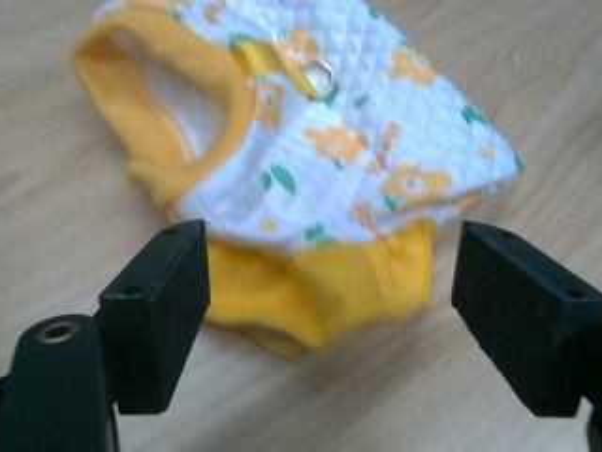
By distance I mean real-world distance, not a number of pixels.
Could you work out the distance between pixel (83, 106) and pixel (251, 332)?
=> ~15.3 centimeters
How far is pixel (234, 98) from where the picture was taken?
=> Maybe 16.8 centimeters.
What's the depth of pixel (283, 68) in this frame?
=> Roughly 18.8 centimeters.
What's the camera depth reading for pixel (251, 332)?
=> I'd say 15.0 centimeters.
